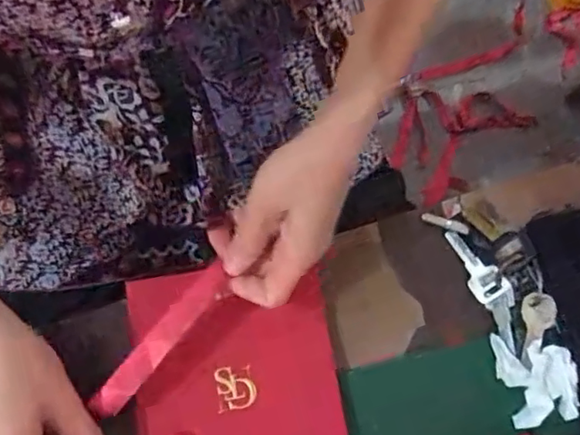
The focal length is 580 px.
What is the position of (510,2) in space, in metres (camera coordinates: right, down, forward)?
(0.404, -0.392, 1.095)

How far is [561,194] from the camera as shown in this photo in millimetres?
997

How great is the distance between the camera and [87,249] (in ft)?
1.752

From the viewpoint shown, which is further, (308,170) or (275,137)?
(275,137)

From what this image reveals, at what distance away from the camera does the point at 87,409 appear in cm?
35.3

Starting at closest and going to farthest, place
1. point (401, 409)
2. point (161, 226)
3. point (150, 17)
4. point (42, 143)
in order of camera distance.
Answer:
point (150, 17) → point (401, 409) → point (42, 143) → point (161, 226)

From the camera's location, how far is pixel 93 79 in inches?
18.18

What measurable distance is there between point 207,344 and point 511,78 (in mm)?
867

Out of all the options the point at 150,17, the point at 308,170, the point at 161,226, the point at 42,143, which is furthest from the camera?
the point at 161,226

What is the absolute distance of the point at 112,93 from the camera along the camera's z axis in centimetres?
47.5

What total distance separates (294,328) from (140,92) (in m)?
0.231

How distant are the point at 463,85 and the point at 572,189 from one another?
0.259 meters

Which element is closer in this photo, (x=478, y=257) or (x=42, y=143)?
(x=478, y=257)

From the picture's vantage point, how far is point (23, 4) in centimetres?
35.0

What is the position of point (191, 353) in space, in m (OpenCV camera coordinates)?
(-0.070, 0.097, 0.404)

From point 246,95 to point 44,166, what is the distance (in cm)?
19.0

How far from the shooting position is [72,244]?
20.88 inches

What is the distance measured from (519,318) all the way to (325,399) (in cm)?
15.4

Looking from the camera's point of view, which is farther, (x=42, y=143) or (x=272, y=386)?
(x=42, y=143)

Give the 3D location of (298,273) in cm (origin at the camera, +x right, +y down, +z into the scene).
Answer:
(0.5, 3.6, 36.4)

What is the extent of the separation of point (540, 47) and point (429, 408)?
0.865 meters

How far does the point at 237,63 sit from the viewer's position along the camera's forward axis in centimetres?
48.5

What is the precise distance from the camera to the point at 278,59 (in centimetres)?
50.9
